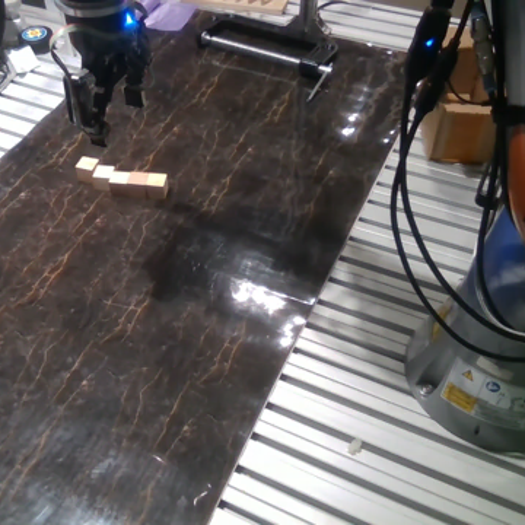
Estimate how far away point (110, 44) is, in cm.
71.6
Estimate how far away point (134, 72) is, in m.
0.802
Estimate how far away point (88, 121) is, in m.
0.751
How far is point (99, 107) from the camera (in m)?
0.764
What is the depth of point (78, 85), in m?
0.720
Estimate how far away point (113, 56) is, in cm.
75.7
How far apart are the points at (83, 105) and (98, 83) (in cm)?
3.9
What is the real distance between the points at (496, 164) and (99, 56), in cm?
42.6
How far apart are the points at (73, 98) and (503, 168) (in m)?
0.445
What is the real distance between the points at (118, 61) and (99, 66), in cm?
3.8
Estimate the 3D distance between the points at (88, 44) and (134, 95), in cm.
13.8
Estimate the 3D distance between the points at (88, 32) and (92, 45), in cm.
1.5
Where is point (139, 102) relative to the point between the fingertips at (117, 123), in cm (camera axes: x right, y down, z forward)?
2.5, -3.0, 1.9
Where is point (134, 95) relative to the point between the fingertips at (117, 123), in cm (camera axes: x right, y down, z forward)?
2.0, -3.8, 1.4
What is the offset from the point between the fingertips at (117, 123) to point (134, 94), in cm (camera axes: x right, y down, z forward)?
2.1, -3.9, 1.2
